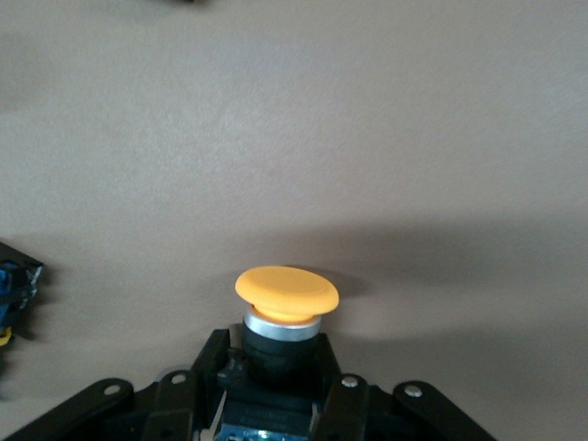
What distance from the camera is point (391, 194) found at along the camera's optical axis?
0.517 ft

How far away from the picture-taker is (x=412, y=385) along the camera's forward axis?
4.31 inches

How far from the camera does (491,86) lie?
0.151 meters

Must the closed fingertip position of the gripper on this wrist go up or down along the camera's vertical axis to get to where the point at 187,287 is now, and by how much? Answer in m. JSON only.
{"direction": "up", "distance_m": 0.029}

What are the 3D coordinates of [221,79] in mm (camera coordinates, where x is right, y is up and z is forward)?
(-33, 64, 159)

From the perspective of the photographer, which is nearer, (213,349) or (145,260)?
(213,349)

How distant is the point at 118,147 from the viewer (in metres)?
0.165

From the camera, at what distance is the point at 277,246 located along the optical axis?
164mm

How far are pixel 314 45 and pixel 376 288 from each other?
112 millimetres

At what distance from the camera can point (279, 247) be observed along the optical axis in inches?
6.44

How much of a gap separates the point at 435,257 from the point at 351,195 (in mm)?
47

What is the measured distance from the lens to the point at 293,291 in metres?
0.133

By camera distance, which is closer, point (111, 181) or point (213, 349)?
point (213, 349)

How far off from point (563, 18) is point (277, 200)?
0.464 ft

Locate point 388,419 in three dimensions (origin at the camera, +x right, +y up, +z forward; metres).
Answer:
(0.027, -0.058, 0.104)

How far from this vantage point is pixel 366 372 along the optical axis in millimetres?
165

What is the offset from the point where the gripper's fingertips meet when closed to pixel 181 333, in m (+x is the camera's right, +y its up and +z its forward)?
(-0.045, 0.006, 0.007)

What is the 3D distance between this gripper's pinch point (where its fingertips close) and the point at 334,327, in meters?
0.031

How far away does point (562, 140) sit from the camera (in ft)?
0.493

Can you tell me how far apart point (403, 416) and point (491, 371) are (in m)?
0.086

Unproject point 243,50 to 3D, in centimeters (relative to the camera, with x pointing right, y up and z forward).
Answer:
(-2.4, 7.6, 15.7)

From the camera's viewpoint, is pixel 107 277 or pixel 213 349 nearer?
pixel 213 349

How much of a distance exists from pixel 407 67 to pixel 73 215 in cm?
16.9

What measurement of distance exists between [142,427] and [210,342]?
4.4cm

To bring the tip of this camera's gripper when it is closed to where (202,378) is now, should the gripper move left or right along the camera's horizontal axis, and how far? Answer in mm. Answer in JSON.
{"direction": "left", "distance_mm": 21}
